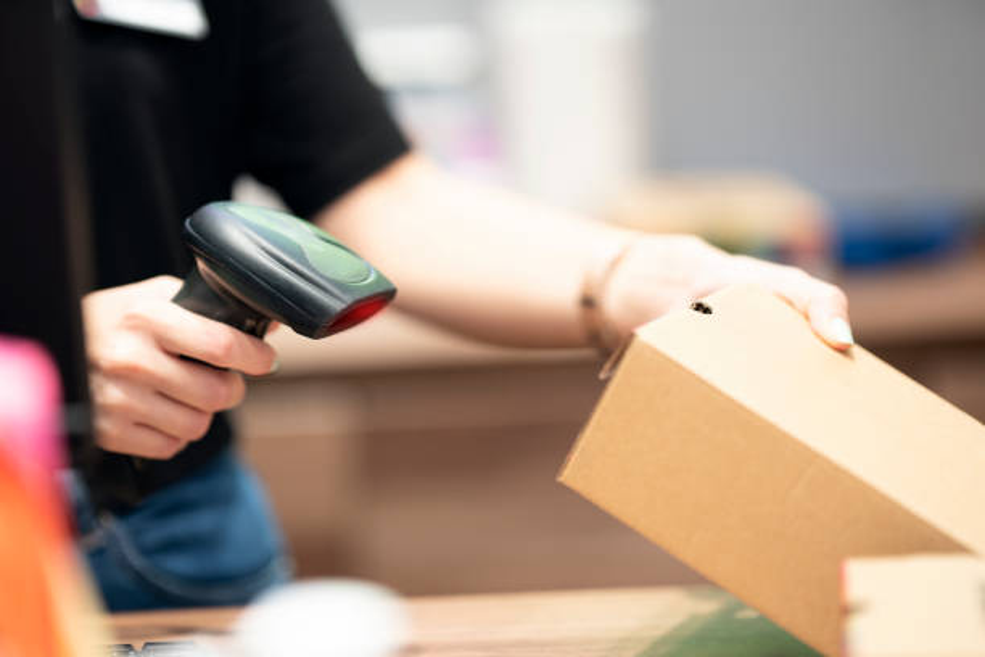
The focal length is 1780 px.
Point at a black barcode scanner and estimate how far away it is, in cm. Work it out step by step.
Pixel: (248, 301)
Edges: (103, 504), (316, 227)
Size in pixels = √((316 − 103)² + (504 − 227)²) = 349 px
Physical size ≈ 16.5 cm
Depth = focal length × physical size ÷ size in pixels = 1780 × 16.5 ÷ 349 = 84.2 cm
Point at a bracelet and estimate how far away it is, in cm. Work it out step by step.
Pixel: (596, 297)
Edges: (599, 353), (612, 248)
Size in pixels = √((612 − 599)² + (353 − 248)²) = 106 px
Physical size ≈ 6.1 cm
Depth = focal length × physical size ÷ size in pixels = 1780 × 6.1 ÷ 106 = 102.4 cm
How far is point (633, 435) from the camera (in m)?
0.823
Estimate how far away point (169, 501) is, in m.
1.061
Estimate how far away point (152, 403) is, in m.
0.872
